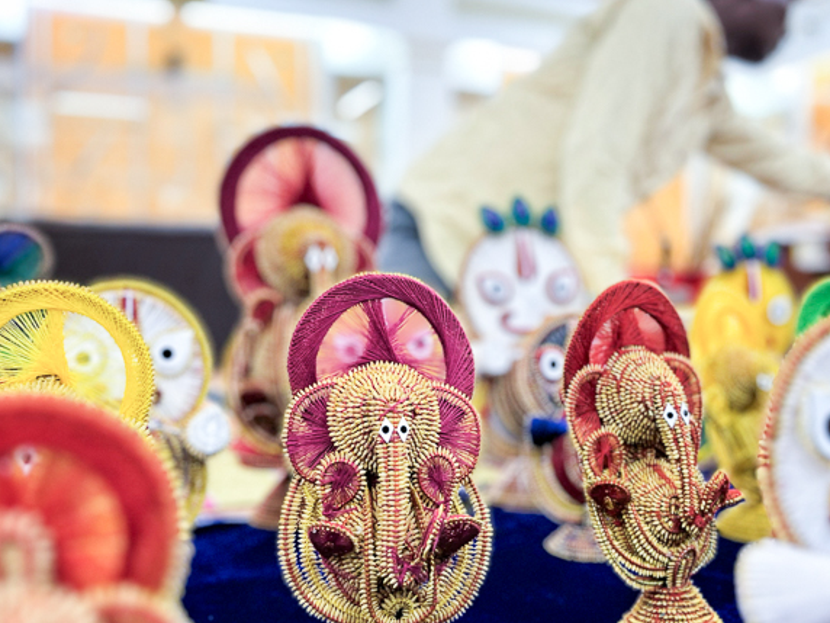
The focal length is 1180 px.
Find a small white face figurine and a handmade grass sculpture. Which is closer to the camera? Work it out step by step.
Small white face figurine: at (515, 285), depth ≈ 64.5 cm
Handmade grass sculpture: at (383, 487), depth ≈ 39.0 cm
Depths: 39.0 < 64.5
Closer: handmade grass sculpture
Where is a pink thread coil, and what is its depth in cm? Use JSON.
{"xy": [380, 328], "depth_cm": 41.5}
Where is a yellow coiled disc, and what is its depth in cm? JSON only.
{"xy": [51, 350], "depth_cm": 40.0}
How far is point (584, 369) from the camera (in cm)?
44.1
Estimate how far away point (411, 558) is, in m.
0.39
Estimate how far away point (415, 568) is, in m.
0.39
